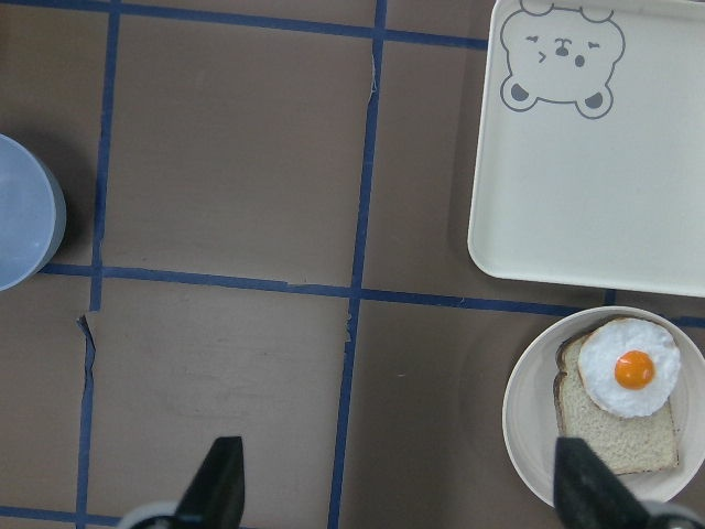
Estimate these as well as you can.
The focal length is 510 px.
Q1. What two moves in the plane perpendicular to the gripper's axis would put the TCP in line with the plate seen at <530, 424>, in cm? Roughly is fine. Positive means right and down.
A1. (15, 13)

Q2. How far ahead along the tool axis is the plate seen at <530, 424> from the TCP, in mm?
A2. 311

